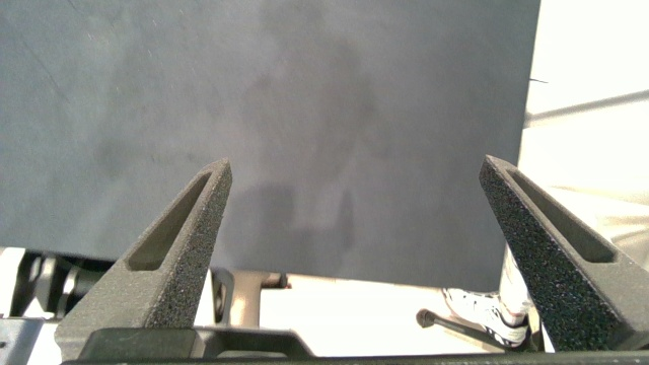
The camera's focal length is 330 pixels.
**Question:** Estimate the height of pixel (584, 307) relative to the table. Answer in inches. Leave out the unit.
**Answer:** 10.6

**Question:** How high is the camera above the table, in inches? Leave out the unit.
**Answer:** 12.9

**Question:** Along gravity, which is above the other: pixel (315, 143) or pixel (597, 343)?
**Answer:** pixel (597, 343)

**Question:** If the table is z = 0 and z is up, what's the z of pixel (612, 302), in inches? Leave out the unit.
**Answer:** 10.8

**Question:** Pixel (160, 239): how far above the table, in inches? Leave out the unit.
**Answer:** 9.3

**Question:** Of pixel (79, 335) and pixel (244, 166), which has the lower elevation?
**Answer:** pixel (244, 166)

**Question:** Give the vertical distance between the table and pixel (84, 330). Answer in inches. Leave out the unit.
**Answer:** 10.2

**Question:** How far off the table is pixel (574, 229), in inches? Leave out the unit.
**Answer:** 10.1

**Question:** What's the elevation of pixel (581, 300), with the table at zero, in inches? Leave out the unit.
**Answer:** 10.5

